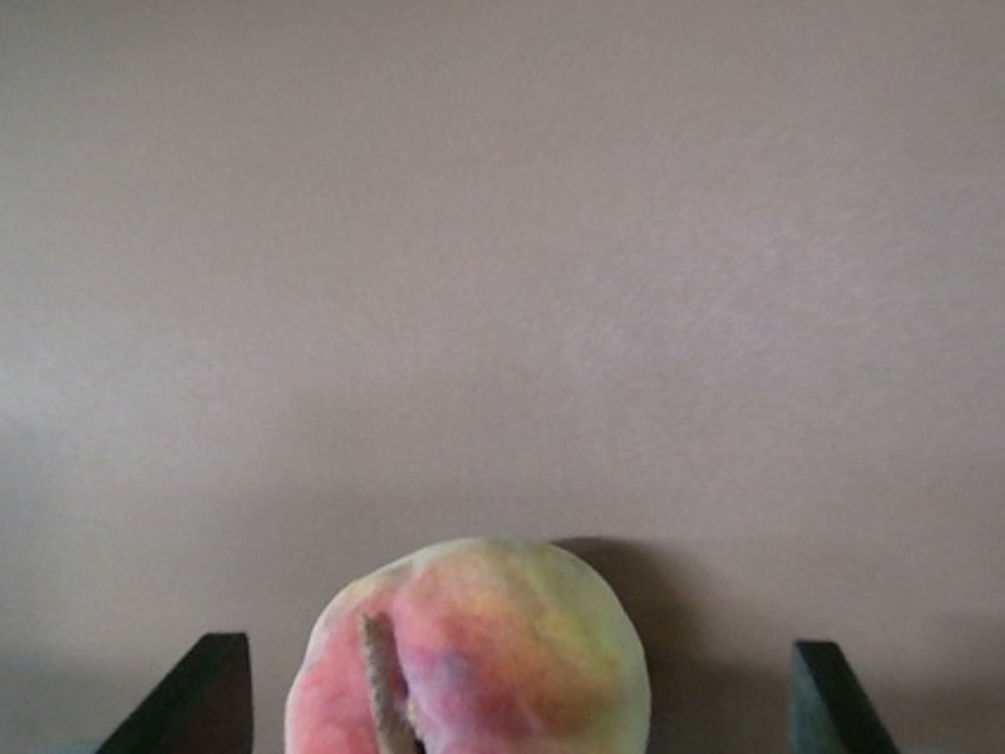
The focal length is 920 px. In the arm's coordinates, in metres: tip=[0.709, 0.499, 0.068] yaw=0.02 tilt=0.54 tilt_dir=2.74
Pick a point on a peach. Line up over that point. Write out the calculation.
Peach: at (470, 700)
Going straight down, the gripper lands at: (581, 636)
Offset right in the picture ≈ -0.017 m
Offset up in the picture ≈ -0.011 m
Picture right, in the arm's axes = (cos(yaw), sin(yaw)) = (cos(0.02), sin(0.02)) = (1.000, 0.020)
Picture up, in the arm's axes = (-sin(yaw), cos(yaw)) = (-0.020, 1.000)
Move = offset right · picture right + offset up · picture up = -0.017 · (1.000, 0.020) + (-0.011) · (-0.020, 1.000) = (-0.017, -0.011) m
New position = tip + move = (0.709, 0.499) + (-0.017, -0.011) = (0.692, 0.488) m
Length of the move = √((-0.017)² + (-0.011)²) = 0.02025 m
Already lined up (within 0.02 m)? 0.02025 ≥ 0.02, so no
